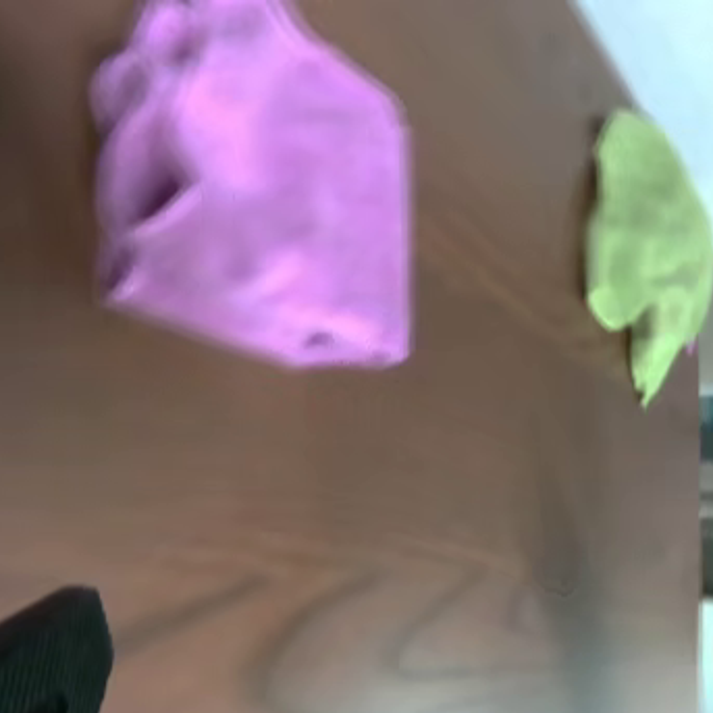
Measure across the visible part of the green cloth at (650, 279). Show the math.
Actual size ≈ 29.4 cm
Endpoints: (650, 123), (650, 400)
Size in pixels = 400 - 123 = 277 px
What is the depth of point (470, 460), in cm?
44.4
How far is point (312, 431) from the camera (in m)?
0.325
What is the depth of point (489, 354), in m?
0.471
